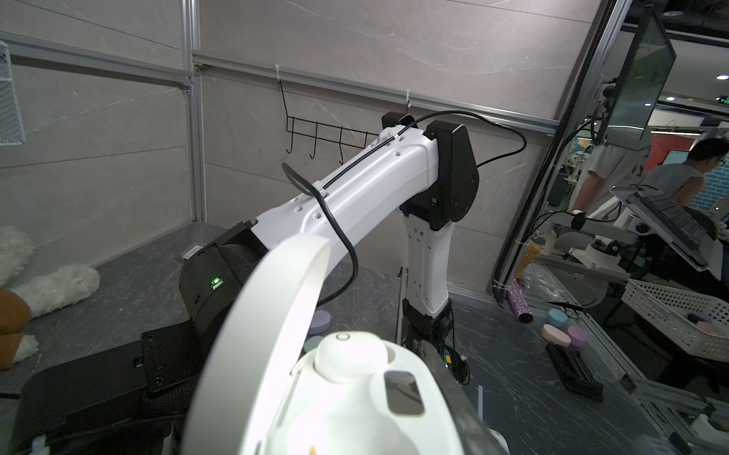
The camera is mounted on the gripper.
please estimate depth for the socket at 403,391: The socket at 403,391 appears at a camera distance of 2.5 in.
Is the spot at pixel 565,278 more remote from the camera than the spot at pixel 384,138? yep
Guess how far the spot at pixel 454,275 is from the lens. The spot at pixel 454,275 sits 32.0 in from the camera.
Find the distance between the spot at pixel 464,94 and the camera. The spot at pixel 464,94 sits 25.7 in from the camera.
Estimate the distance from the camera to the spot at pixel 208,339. The spot at pixel 208,339 has a depth from the camera of 6.0 in.
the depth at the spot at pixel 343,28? Seen from the camera, the spot at pixel 343,28 lies at a depth of 25.9 in.
